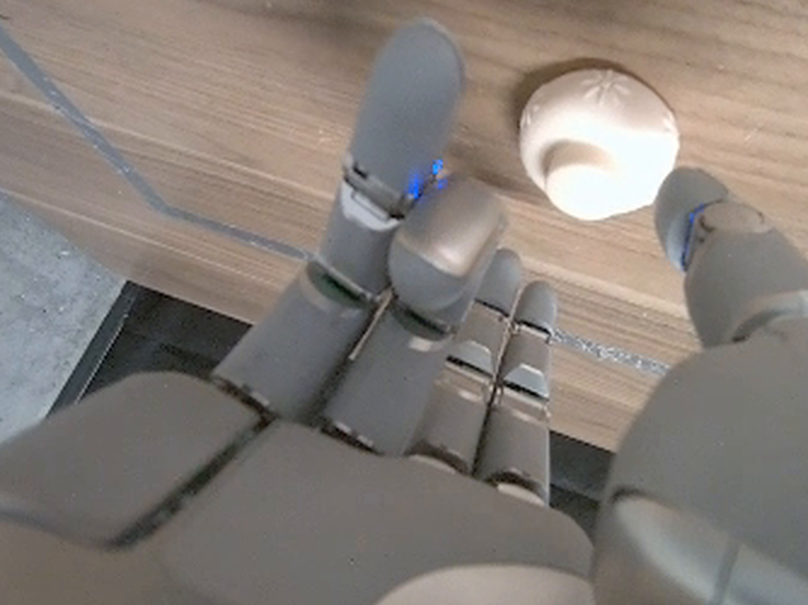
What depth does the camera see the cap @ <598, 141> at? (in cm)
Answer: Its depth is about 15.7 centimetres.
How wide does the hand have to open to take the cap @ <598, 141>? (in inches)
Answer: About 1.8 inches.
